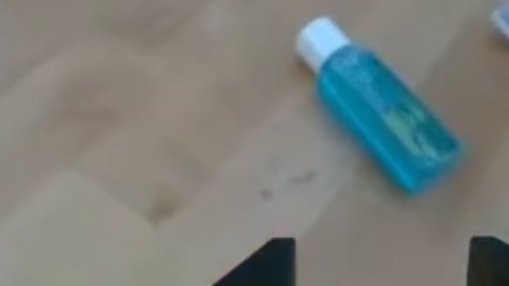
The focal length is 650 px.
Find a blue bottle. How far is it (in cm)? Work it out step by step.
Location: (369, 99)
Opposite edges: (347, 126), (398, 78)
Size in the image = √((398 − 347)² + (126 − 78)²) = 70 px
Physical size ≈ 3.1 cm
Depth = focal length × physical size ÷ size in the image = 650 × 3.1 ÷ 70 = 28.8 cm
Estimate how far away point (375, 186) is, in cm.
27.7
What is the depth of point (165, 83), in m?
0.290
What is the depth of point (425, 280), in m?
0.256
